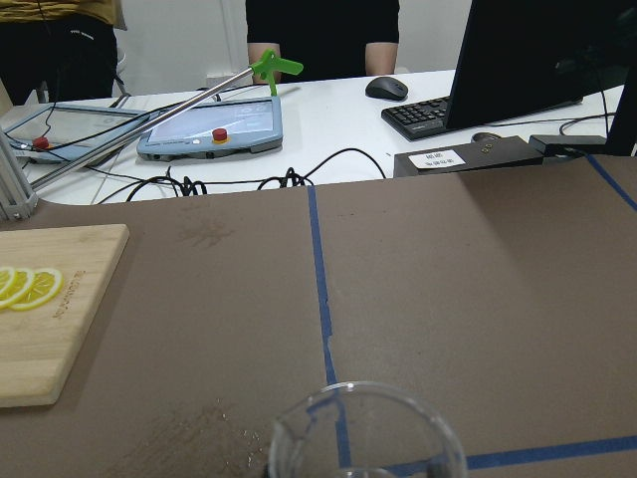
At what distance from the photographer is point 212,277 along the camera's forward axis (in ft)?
1.66

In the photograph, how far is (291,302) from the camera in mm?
472

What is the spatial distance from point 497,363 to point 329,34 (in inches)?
45.14

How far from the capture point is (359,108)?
1093 mm

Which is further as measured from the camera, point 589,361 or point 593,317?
point 593,317

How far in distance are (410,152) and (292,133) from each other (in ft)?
1.06

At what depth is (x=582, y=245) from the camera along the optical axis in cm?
51.9

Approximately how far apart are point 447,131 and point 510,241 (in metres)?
0.49

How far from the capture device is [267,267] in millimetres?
514

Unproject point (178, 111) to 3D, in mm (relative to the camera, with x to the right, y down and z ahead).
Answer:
(-302, -271, 986)

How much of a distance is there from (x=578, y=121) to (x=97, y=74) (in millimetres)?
1346

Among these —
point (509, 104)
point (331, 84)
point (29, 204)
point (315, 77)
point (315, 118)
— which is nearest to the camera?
point (29, 204)

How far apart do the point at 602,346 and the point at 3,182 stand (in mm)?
684

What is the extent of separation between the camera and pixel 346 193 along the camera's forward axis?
623mm

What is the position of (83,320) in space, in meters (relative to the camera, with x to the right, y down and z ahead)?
(-0.229, 0.080, 0.445)

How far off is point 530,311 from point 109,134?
0.88 m

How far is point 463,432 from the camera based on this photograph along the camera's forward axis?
355mm

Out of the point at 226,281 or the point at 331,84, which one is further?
the point at 331,84

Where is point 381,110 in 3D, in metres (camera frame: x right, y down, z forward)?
(0.145, -0.299, 1.079)

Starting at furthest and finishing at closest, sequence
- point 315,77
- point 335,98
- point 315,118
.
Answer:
point 315,77 → point 335,98 → point 315,118

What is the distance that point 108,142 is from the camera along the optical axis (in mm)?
909

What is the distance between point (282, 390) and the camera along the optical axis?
15.39 inches

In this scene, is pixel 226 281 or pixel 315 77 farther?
pixel 315 77
